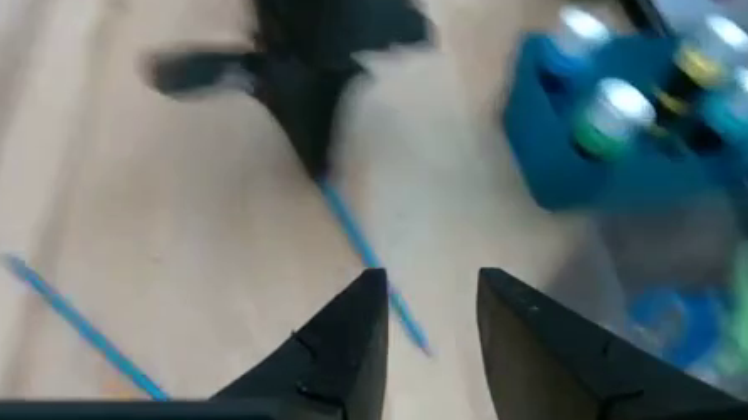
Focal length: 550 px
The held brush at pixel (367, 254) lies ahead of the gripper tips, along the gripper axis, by 9 inches.
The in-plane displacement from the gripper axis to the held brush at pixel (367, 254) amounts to 1 inch left and 4 inches down.
